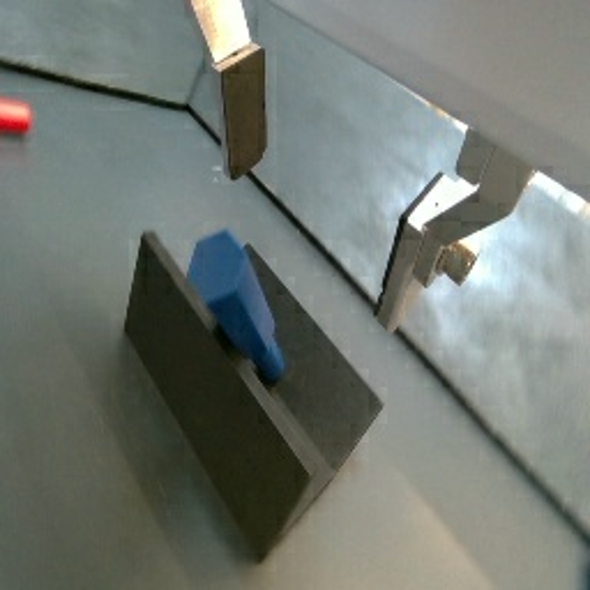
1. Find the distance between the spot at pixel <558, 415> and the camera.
0.303 m
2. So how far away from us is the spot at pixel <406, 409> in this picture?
0.280 m
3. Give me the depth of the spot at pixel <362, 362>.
0.293 m
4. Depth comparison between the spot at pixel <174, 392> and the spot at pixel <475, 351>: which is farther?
the spot at pixel <475, 351>
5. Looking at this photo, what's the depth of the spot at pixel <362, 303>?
0.364 m
